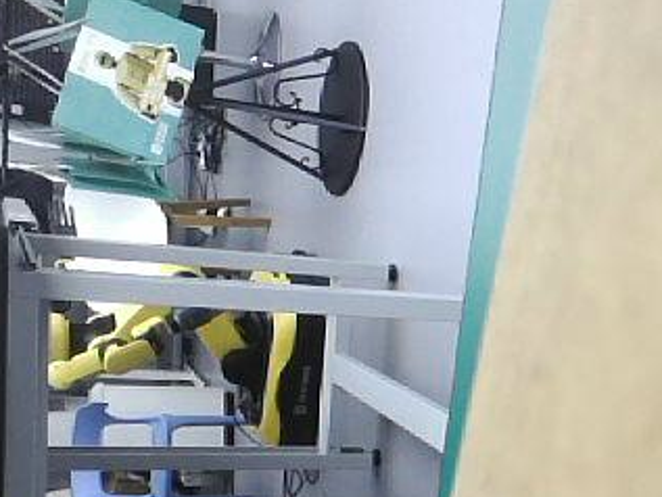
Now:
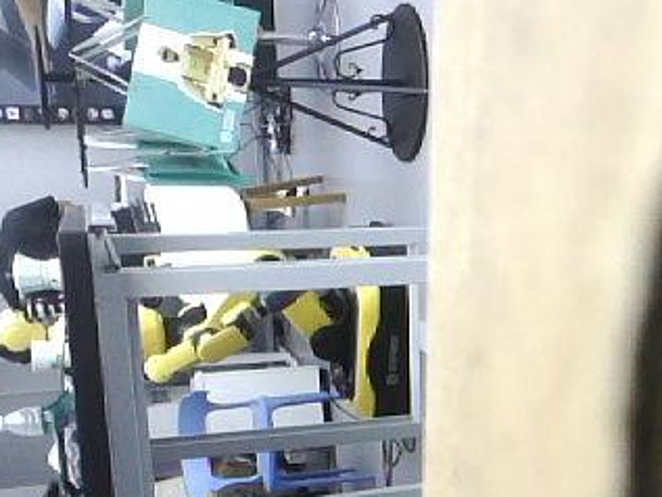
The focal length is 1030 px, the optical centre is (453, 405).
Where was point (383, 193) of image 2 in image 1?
[309, 223]
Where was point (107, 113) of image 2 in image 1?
[33, 111]
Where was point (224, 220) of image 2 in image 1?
[143, 231]
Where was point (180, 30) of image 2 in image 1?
[121, 37]
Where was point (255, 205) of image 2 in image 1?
[176, 221]
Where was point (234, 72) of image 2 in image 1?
[172, 85]
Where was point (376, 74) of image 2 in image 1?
[315, 106]
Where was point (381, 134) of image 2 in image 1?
[314, 165]
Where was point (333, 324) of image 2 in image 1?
[245, 348]
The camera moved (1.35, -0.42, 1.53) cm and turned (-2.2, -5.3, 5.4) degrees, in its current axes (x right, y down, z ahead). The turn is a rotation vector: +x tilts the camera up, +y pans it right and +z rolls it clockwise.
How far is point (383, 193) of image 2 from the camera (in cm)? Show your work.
Match in image 1: (309, 223)
Lens distortion: small
With the camera's turn undone = (309, 223) rotated by (2.2, 5.3, -5.4) degrees = (386, 194)
Disparity in x = 386 - 383 = 3 px, too small to triangulate
Estimated depth: about 341.6 cm
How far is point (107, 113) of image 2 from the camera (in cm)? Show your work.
Match in image 1: (33, 111)
Lens distortion: small
With the camera's turn undone = (33, 111) rotated by (2.2, 5.3, -5.4) degrees = (110, 114)
Disparity in x = 110 - 107 = 3 px, too small to triangulate
Estimated depth: about 323.1 cm
